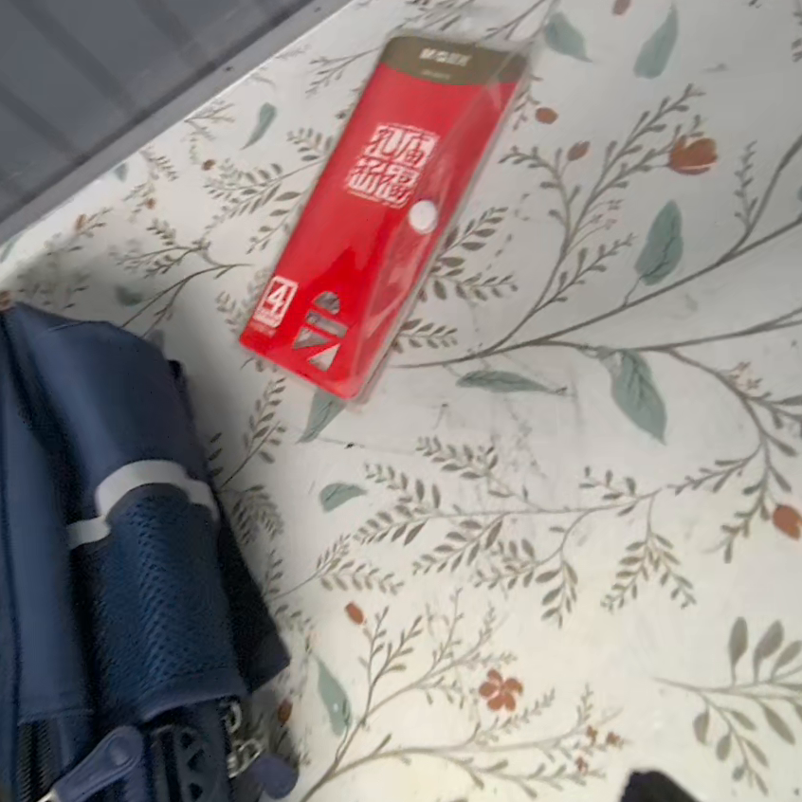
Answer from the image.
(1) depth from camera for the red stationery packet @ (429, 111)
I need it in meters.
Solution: 0.30 m
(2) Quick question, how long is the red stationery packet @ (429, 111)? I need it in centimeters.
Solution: 17 cm
